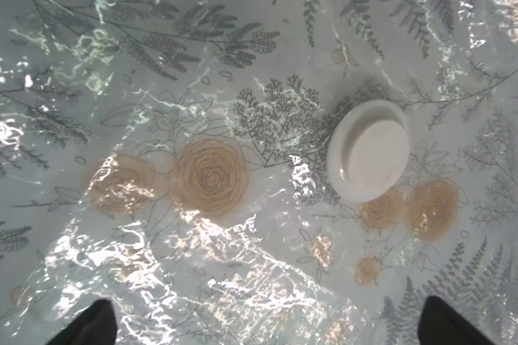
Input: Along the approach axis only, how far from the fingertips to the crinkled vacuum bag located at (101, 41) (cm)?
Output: 7.7 centimetres.
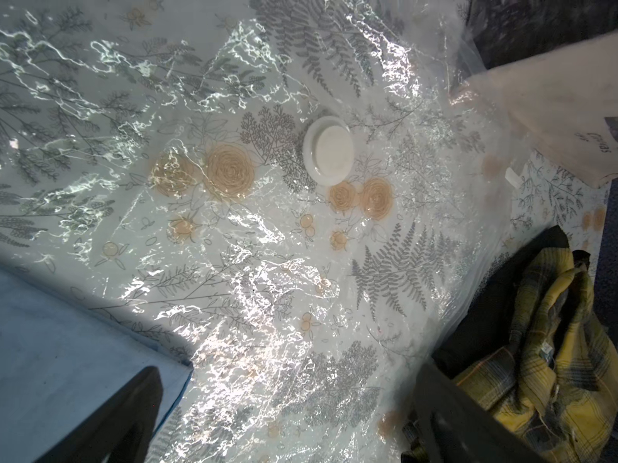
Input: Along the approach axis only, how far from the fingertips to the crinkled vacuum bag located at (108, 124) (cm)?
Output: 12.5 centimetres.
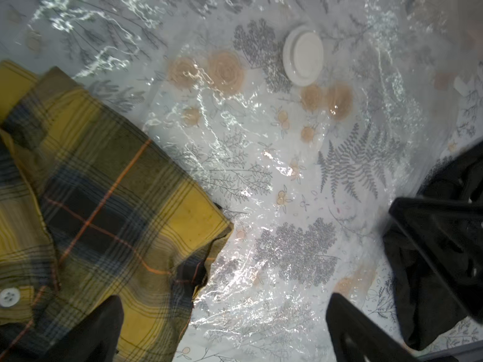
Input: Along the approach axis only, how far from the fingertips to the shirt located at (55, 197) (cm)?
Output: 7.0 centimetres.
